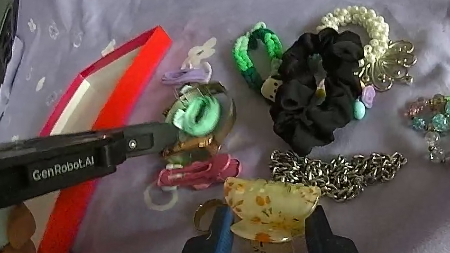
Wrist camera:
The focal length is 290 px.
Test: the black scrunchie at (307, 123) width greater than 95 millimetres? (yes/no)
No
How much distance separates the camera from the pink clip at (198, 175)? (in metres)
Approx. 0.178 metres
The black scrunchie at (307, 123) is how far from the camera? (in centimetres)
Approx. 15.9 centimetres
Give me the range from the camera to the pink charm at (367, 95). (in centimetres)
Approx. 16.3 centimetres
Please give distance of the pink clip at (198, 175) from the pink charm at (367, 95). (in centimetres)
Approx. 11.3 centimetres
